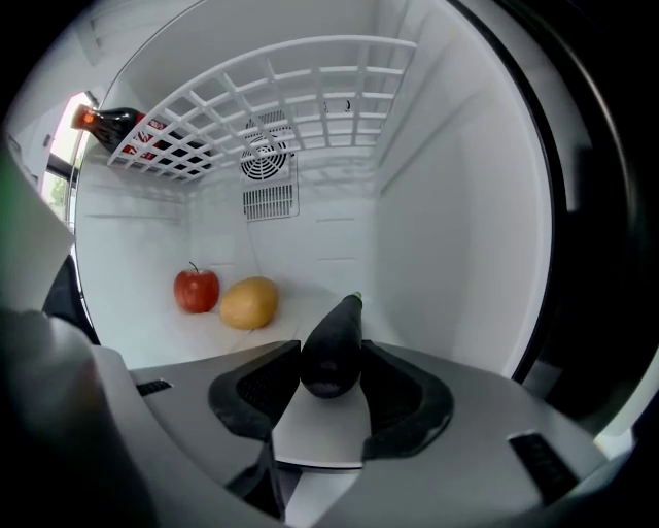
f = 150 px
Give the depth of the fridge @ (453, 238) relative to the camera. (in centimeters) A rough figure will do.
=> about 7 centimeters
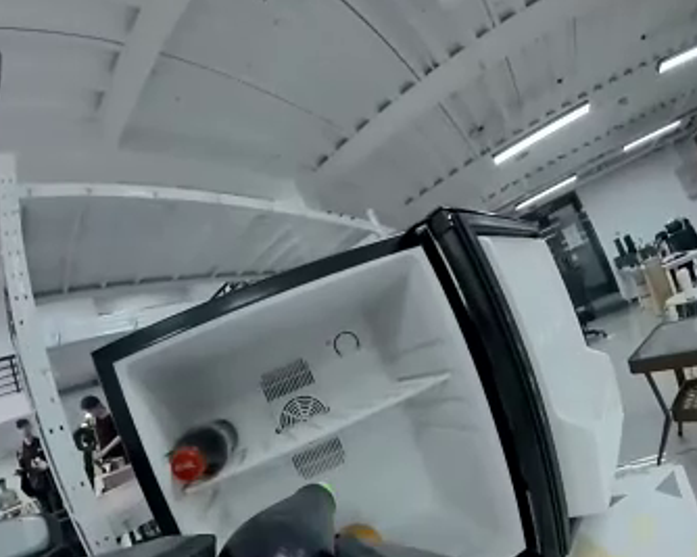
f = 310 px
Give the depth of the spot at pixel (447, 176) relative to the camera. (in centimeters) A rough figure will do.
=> about 442 centimeters
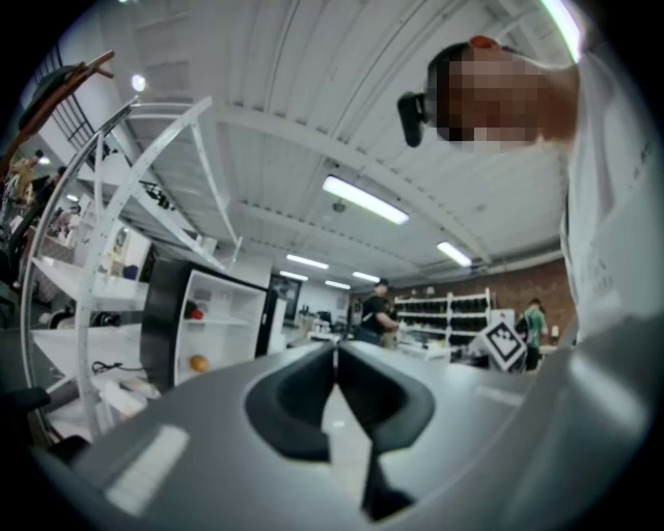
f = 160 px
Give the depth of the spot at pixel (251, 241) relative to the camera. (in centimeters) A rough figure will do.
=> about 441 centimeters
